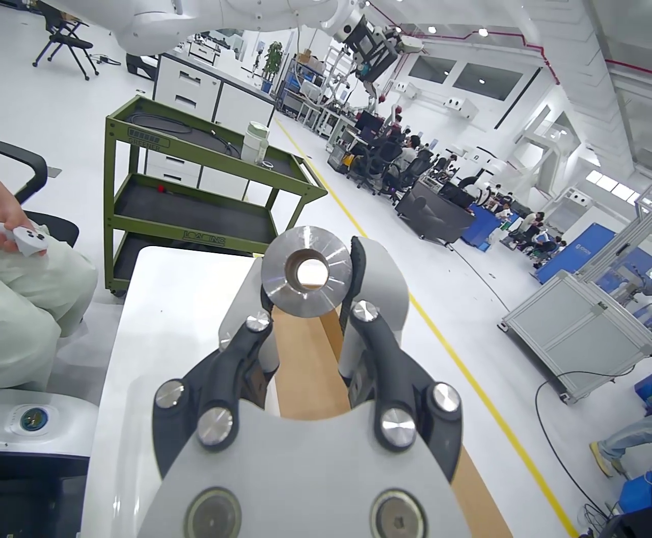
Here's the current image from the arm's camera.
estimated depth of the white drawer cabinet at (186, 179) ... 1.738 m
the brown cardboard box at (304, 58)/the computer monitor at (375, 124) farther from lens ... The brown cardboard box
